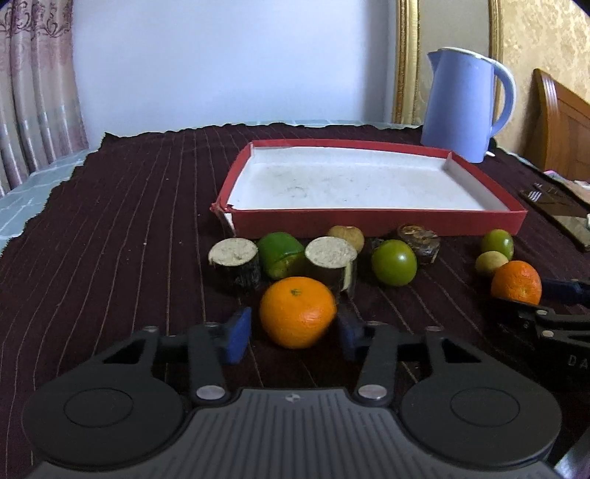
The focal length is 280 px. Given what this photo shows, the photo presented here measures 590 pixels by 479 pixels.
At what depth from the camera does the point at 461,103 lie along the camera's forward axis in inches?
16.17

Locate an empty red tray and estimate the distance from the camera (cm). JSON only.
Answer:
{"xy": [372, 221], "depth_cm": 22.3}

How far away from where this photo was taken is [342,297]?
185mm

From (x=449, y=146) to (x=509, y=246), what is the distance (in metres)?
0.360

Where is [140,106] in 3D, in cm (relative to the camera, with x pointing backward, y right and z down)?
(-83.5, -57.8, -52.8)

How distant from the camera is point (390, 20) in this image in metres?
0.627

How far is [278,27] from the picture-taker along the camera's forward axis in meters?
0.695

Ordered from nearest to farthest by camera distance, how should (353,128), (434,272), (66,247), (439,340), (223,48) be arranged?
(439,340), (434,272), (66,247), (353,128), (223,48)

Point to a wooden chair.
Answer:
(564, 129)

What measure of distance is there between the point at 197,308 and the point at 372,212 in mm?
152

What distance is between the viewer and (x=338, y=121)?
2.209ft

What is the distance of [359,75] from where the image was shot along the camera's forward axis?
788mm

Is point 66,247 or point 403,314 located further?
point 66,247

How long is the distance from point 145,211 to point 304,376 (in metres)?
0.252

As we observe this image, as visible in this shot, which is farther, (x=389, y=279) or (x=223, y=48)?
(x=223, y=48)

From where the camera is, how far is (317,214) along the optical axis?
21.6cm

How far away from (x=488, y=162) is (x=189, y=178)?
58.4cm

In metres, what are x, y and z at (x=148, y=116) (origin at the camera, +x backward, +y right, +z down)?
(-0.862, -0.546, -0.491)

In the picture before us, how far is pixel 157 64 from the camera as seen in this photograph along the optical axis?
74.5cm

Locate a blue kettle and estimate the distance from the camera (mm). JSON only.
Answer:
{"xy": [463, 105], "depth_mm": 411}
